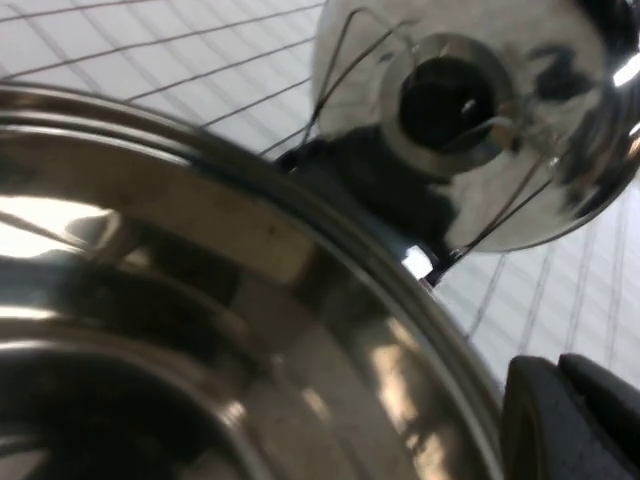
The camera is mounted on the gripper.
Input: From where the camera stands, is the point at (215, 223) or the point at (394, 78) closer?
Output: The point at (215, 223), I think.
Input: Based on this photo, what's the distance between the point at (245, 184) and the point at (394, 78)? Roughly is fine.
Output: Close to 15 cm.
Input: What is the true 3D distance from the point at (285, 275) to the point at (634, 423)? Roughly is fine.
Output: That's roughly 17 cm.
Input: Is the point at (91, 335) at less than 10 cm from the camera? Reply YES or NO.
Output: NO
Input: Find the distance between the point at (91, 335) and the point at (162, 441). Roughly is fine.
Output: That's roughly 5 cm.
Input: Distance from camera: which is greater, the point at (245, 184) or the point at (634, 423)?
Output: That's the point at (245, 184).
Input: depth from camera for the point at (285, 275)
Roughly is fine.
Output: I'd say 24 cm.
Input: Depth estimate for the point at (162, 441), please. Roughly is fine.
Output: It's roughly 25 cm from the lens.
